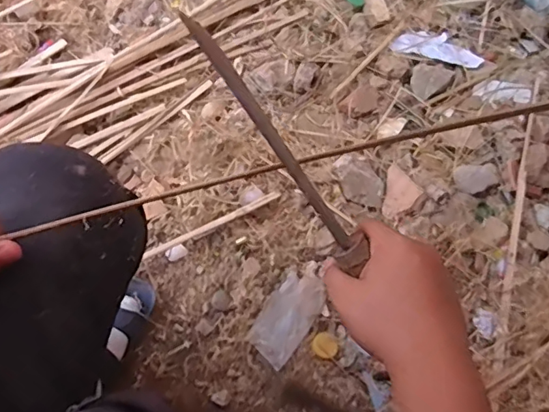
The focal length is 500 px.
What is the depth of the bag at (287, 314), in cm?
78.7
